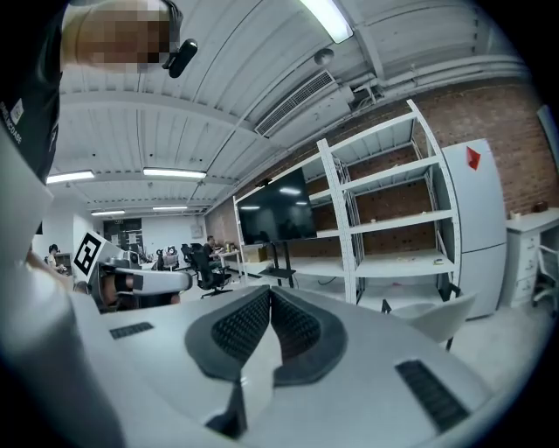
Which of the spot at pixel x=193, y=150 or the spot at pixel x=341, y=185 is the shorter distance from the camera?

It looks like the spot at pixel x=341, y=185 is nearer.

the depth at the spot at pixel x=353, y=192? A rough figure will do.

Somewhere near 1.5 meters.

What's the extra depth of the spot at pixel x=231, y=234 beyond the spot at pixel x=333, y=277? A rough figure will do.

My estimate is 2.3 meters.

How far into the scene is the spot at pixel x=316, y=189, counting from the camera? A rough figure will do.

Maybe 2.0 meters.

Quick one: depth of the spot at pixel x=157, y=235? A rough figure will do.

Roughly 4.1 meters from the viewpoint.

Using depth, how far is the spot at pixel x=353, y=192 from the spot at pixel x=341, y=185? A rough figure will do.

Around 0.5 meters, point to point.

